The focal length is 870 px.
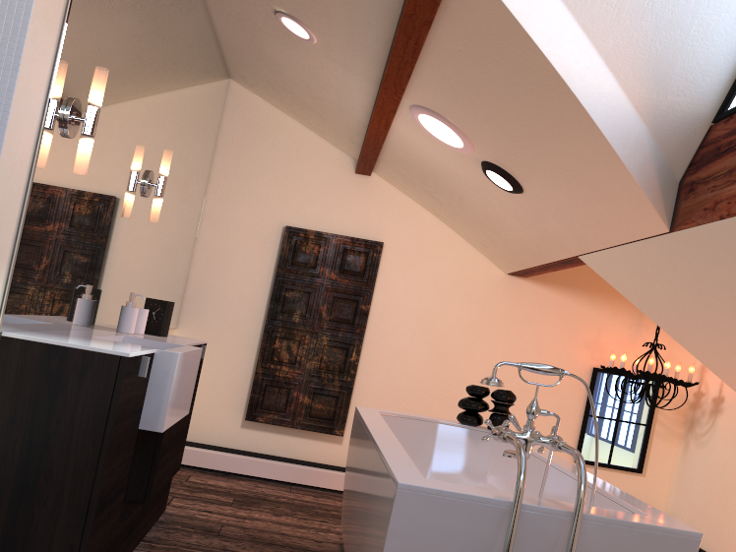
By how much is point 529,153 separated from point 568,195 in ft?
0.84

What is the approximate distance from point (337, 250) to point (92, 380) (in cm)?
332

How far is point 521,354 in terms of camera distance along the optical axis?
5.74m

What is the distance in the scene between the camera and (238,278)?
565 centimetres

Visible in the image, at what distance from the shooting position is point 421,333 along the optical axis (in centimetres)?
570

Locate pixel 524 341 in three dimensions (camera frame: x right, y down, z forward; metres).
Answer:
(1.03, 0.43, 5.75)

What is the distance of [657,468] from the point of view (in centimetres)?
577

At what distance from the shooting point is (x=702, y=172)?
9.98 feet

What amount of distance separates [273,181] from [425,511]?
3770mm

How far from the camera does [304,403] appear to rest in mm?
5573

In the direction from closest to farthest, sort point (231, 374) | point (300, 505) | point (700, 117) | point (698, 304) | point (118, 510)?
point (118, 510) → point (700, 117) → point (698, 304) → point (300, 505) → point (231, 374)

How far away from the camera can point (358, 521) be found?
10.1ft

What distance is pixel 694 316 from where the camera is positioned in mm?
3327

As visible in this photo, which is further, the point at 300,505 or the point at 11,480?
the point at 300,505

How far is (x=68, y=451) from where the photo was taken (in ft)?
7.85

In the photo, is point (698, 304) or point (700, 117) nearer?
point (700, 117)

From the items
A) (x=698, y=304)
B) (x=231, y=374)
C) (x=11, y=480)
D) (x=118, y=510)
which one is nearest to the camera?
(x=11, y=480)

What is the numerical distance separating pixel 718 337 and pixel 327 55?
2081mm

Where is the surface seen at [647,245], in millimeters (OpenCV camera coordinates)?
(1075, -115, 3417)

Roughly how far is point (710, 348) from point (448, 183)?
6.09ft

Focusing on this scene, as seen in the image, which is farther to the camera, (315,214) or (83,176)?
(315,214)

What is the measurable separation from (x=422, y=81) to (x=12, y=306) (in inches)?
73.9

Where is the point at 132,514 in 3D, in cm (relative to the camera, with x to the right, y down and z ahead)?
(-88, 89, 320)
